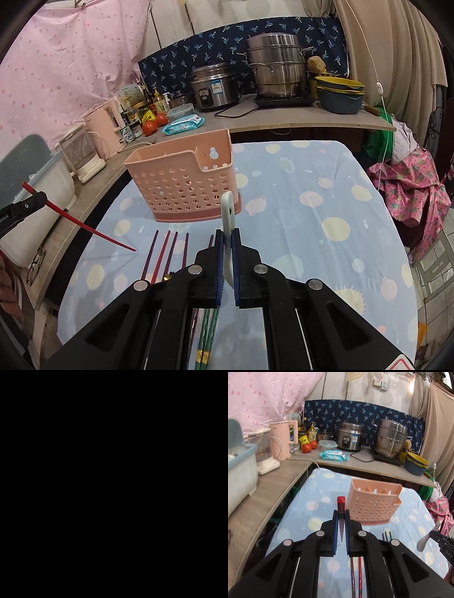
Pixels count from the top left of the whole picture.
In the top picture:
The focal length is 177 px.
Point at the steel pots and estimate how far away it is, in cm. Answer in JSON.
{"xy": [273, 64], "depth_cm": 59.5}
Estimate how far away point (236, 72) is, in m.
0.975
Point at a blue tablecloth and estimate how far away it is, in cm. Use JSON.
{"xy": [298, 177], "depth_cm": 38.0}
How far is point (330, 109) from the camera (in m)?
0.610
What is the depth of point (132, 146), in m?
0.659
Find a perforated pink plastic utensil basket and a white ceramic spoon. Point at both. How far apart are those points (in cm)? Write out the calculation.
Perforated pink plastic utensil basket: at (186, 182), depth ≈ 28.5 cm
White ceramic spoon: at (227, 216), depth ≈ 12.3 cm
Gap in the image plane ≈ 7.5 cm
Depth gap = 28.5 - 12.3 = 16.2 cm
Total distance = √(gap in the image plane² + depth gap²) = √(7.5² + 16.2²) = 17.9 cm
